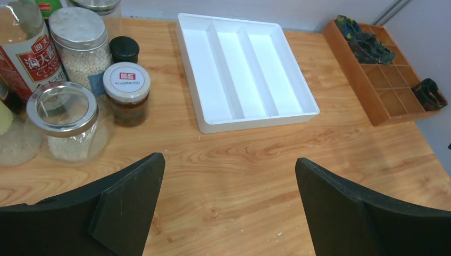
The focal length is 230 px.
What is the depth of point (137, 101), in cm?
32.1
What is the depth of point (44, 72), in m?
0.274
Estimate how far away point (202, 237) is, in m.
0.351
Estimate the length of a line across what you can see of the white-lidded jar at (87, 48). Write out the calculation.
Physical size ≈ 6.1 cm
Edge pixels: (61, 59), (107, 41)
Size in the image = √((107 − 61)² + (59 − 41)²) = 49 px
